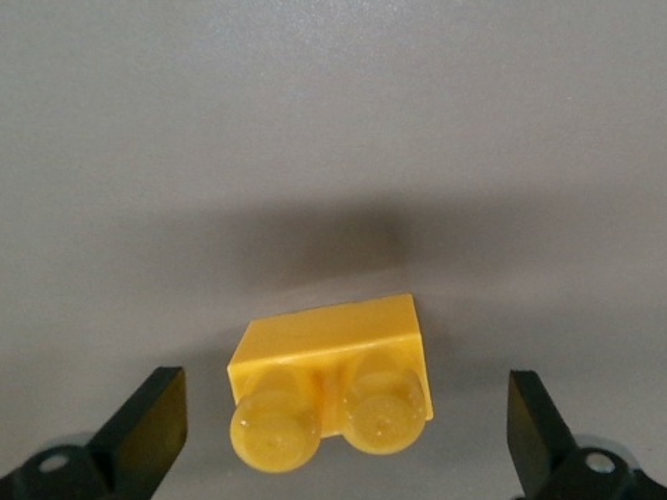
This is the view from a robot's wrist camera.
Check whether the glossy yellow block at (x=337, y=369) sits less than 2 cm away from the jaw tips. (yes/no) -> yes
